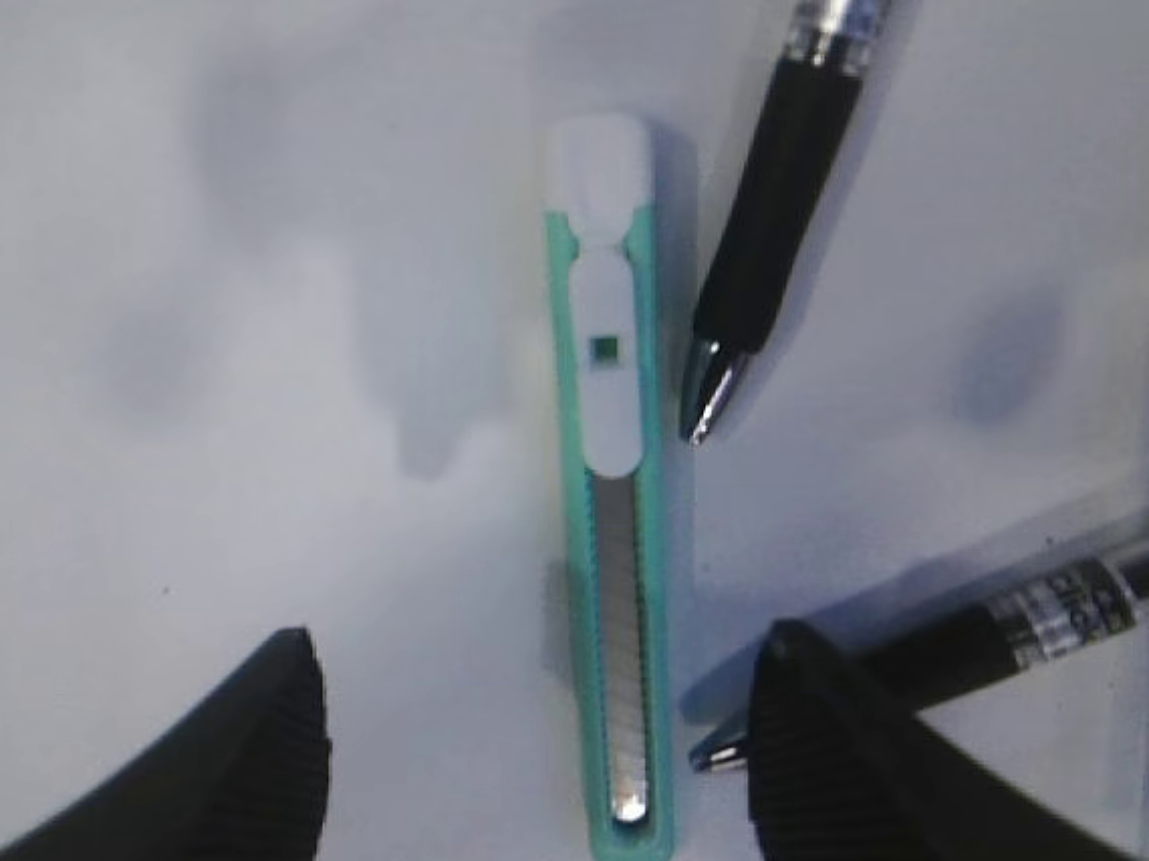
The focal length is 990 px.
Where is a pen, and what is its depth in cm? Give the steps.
Position in the image: (821, 69)
Edge pixels: (735, 203), (806, 227)
Apparent size = sqrt((806 - 735)^2 + (227 - 203)^2) = 75 px
Real size ≈ 1.0 cm
Depth = focal length * real size / apparent size = 990 * 1.0 / 75 = 13.2 cm
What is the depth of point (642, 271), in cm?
13.9
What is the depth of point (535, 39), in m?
0.139
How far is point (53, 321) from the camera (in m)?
0.156
